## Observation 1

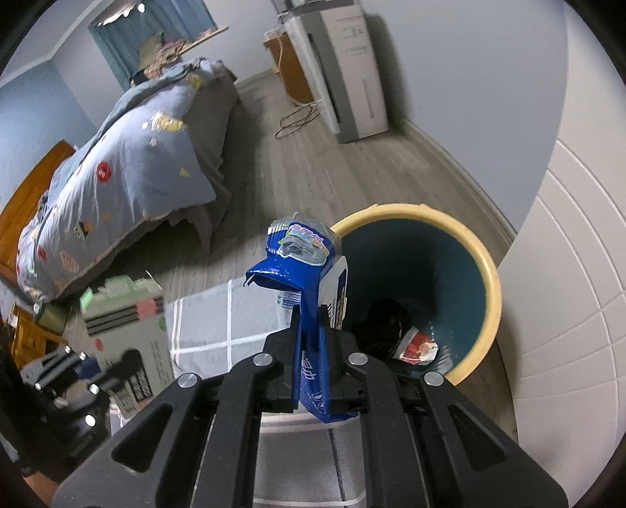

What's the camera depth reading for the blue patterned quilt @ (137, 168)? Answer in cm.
roughly 54.9 cm
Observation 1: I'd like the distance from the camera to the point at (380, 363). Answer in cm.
roughly 7.7 cm
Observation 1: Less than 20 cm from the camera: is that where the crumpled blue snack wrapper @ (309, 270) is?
yes
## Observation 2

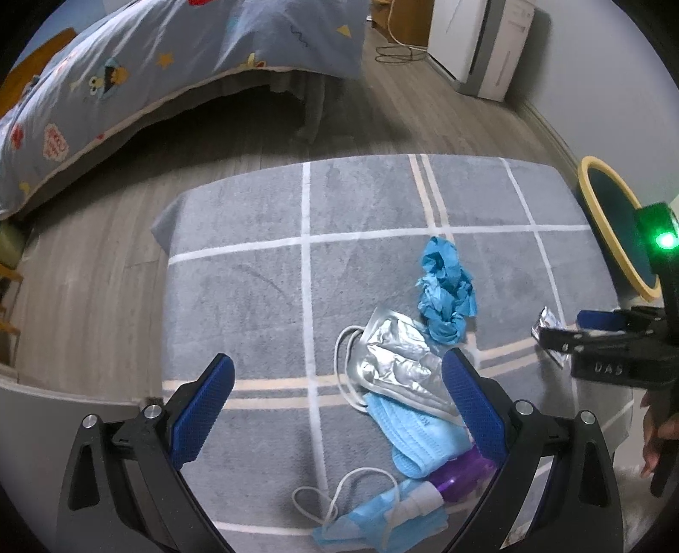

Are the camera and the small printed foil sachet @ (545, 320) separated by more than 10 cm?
yes
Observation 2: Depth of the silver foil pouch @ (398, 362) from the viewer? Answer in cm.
roughly 16.6 cm
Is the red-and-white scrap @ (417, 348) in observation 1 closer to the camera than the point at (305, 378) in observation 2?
no
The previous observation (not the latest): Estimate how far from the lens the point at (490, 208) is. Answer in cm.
roughly 47.9 cm
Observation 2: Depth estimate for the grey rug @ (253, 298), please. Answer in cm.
roughly 20.6 cm
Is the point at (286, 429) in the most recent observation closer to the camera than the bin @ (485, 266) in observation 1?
yes
